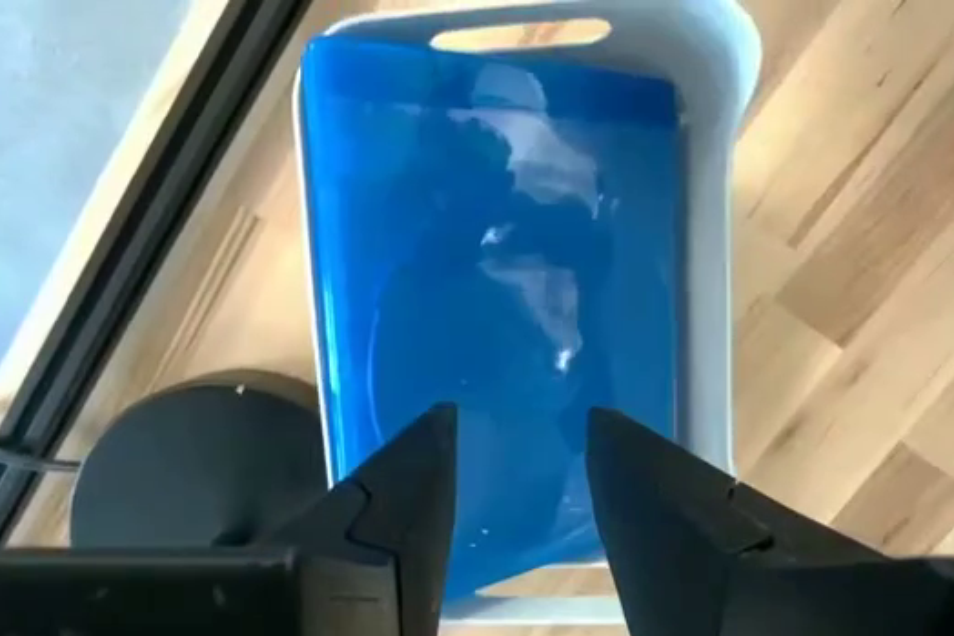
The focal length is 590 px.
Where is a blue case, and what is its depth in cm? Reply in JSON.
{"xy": [497, 170], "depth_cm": 16.9}
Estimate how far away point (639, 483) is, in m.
0.081
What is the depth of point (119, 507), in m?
0.265
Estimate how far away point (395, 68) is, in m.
0.157
